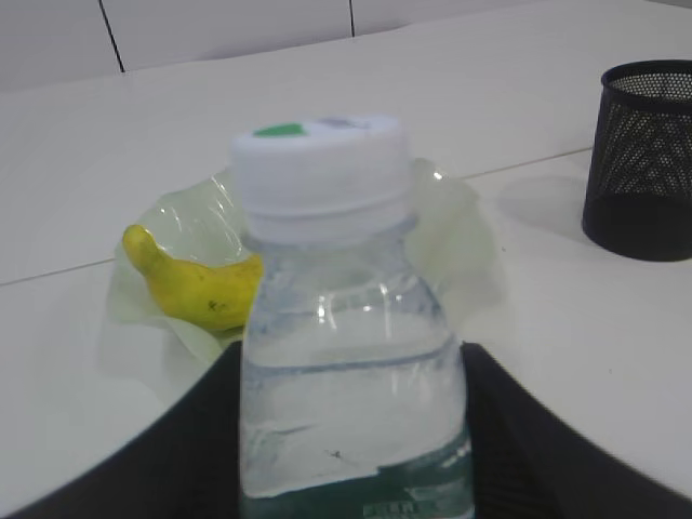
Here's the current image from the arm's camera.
Input: How much farther from the camera is the spot at column 216, row 178 than the spot at column 536, row 426? Tell me briefly.
Output: 29.7 cm.
